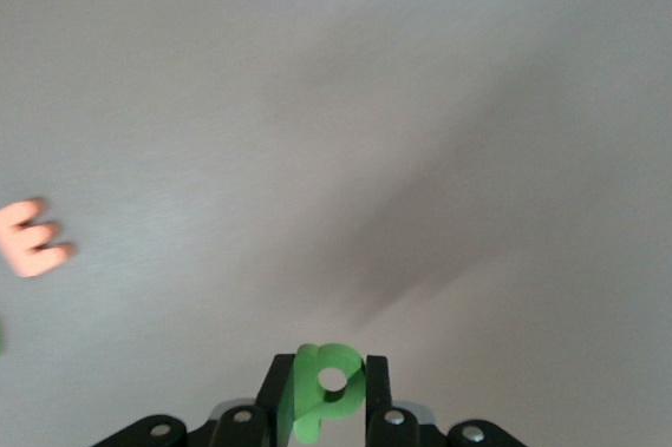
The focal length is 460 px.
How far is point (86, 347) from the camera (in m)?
0.218
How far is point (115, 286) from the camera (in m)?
0.214
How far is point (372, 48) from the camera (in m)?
0.206
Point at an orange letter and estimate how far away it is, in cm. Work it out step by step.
Location: (30, 238)
Endpoints: (7, 205), (51, 269)
Span in pixels = sqrt((51 - 7)**2 + (269 - 205)**2) = 78 px
True span ~ 3.3 cm
Distance = focal length * true span / span in pixels = 460 * 3.3 / 78 = 19.5 cm
